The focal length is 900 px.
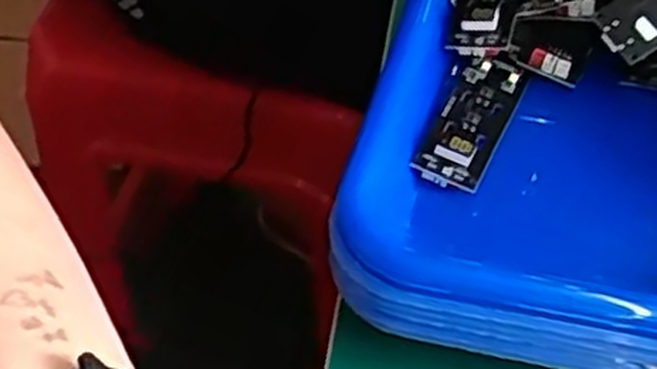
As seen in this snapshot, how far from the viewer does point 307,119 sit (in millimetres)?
646

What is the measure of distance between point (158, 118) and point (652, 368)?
0.495 metres

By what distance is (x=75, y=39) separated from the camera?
0.658m

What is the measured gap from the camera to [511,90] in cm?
33.2

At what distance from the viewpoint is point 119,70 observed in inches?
26.10

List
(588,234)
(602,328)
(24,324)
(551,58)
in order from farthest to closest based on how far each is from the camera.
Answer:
(551,58) > (588,234) > (602,328) > (24,324)

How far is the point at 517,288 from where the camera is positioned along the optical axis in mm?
251

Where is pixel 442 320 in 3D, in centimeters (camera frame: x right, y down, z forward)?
(3.4, 4.0, 26.3)

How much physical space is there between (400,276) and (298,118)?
39.8 cm

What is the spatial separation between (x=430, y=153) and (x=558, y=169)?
45 millimetres

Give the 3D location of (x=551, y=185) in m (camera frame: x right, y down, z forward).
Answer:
(0.076, 0.000, 0.303)

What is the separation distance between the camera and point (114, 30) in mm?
642

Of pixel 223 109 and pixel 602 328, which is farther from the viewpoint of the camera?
pixel 223 109

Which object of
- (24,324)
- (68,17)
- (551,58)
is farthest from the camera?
(68,17)

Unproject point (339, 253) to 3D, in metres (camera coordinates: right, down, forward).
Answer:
(0.004, 0.021, 0.272)

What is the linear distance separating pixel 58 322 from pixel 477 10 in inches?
7.28

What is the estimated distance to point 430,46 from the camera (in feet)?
1.089

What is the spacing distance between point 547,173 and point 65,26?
0.448m

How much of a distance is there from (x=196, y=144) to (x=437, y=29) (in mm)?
379

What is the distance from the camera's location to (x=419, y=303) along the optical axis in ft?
0.857

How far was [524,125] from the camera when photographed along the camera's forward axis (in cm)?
31.7

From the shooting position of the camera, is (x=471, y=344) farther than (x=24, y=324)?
Yes

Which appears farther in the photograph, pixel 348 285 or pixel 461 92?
pixel 461 92
